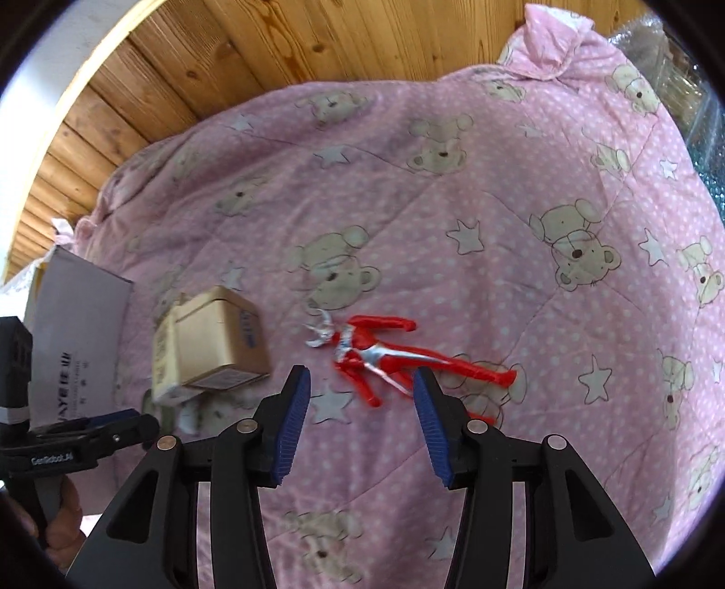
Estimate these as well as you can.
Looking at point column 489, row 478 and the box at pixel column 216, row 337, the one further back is the box at pixel column 216, row 337.
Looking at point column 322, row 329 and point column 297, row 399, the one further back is point column 322, row 329.
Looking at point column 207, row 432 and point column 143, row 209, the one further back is point column 143, row 209.
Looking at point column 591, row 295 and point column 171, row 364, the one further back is point column 171, row 364.
